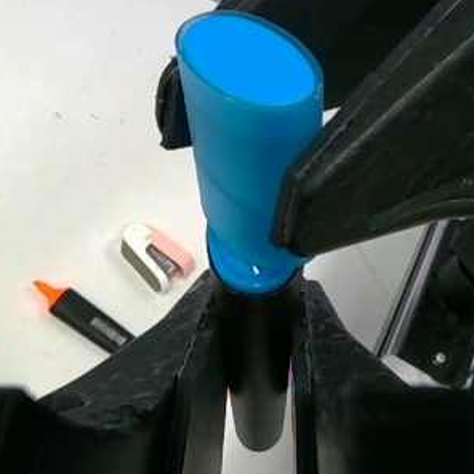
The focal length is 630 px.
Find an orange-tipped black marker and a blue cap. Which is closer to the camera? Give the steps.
Orange-tipped black marker: pixel (68, 303), depth ≈ 53.1 cm
Blue cap: pixel (249, 77), depth ≈ 8.1 cm
Compare the depths: 8.1 < 53.1
Answer: blue cap
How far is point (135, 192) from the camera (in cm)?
63.1
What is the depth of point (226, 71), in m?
0.08
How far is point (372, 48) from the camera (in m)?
0.12
